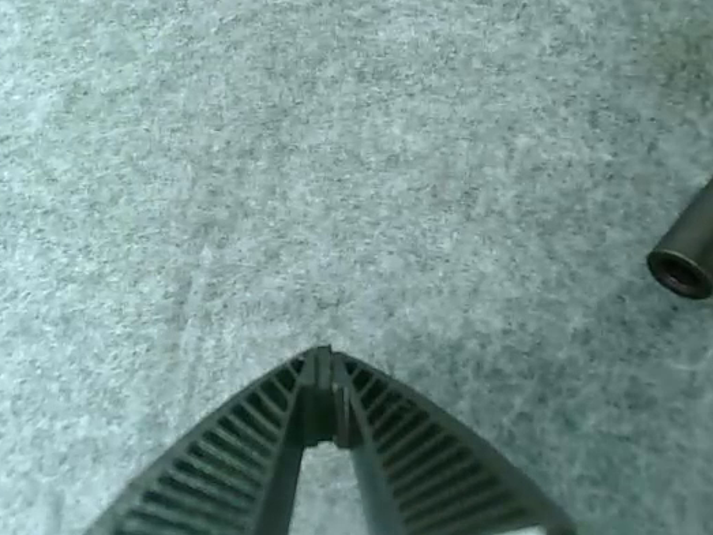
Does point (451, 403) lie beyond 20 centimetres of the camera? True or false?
false
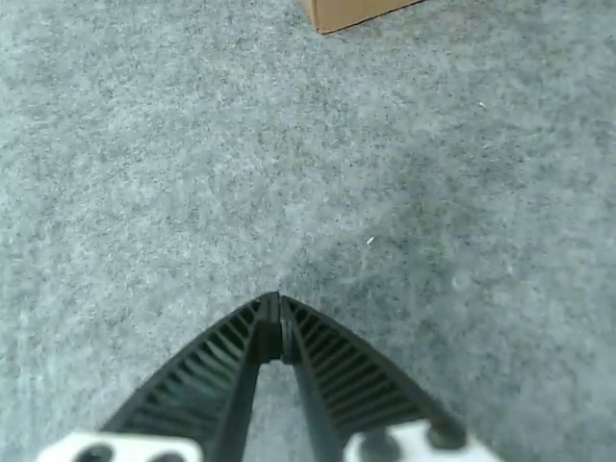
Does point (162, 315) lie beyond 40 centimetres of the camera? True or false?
false
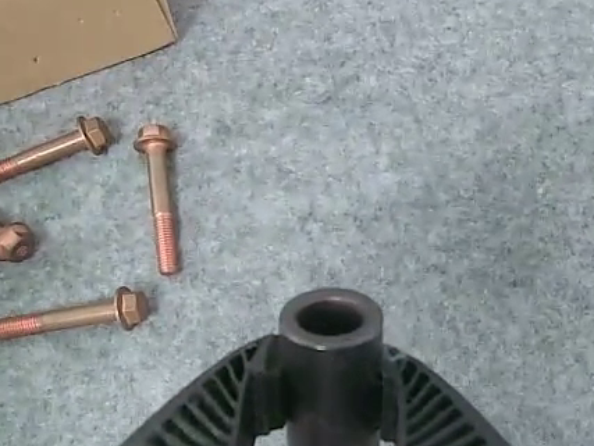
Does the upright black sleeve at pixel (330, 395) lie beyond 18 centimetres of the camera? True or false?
false
